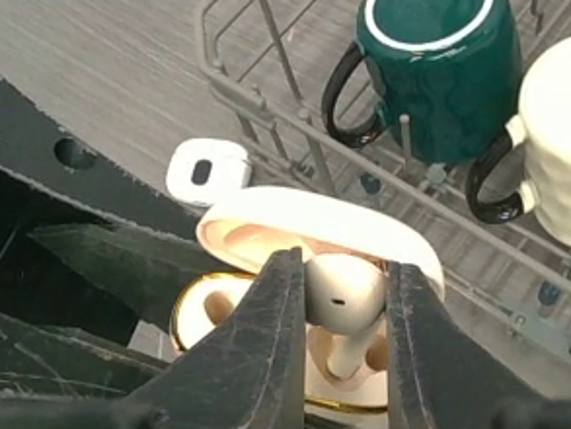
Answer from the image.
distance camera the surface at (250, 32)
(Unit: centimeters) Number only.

56.1

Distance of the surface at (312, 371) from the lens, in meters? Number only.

0.155

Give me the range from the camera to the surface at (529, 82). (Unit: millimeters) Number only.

362

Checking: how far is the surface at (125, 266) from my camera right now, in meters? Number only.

0.182

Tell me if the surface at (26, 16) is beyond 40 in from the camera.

no

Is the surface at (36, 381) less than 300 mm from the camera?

yes

